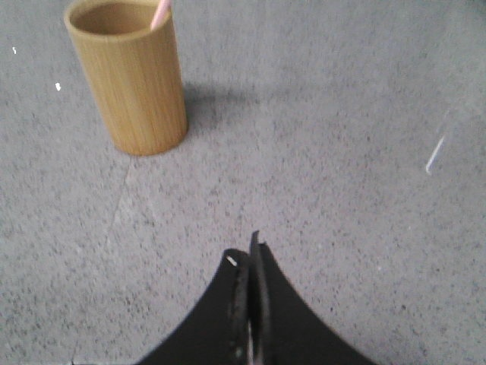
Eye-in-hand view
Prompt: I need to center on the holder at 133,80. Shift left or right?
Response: left

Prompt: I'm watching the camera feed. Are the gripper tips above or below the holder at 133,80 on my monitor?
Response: below

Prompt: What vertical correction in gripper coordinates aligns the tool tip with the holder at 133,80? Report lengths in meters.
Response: 0.036 up

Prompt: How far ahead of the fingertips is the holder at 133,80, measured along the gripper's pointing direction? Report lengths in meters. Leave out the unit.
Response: 0.206

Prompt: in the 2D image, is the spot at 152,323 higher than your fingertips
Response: no

